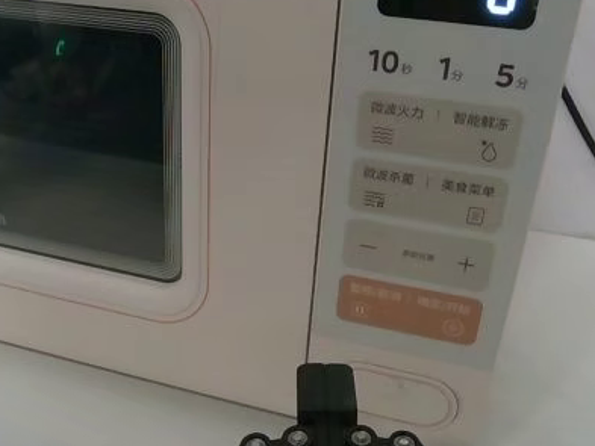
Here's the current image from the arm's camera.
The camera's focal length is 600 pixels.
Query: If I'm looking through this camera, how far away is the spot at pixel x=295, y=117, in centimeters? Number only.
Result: 23.0
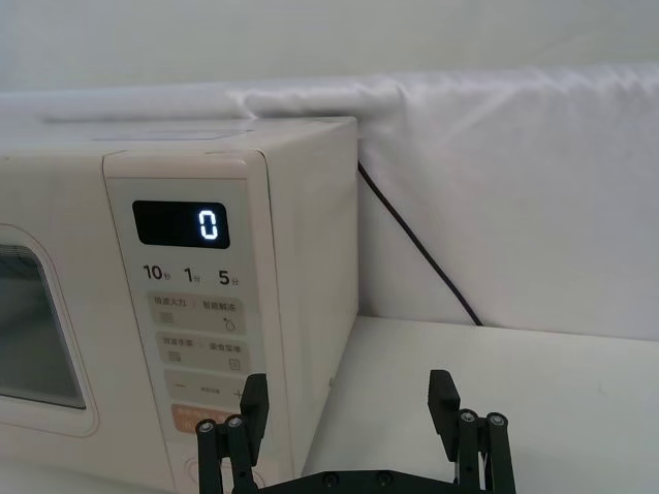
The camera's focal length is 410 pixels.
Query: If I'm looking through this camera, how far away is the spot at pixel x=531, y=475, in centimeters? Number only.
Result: 31.5
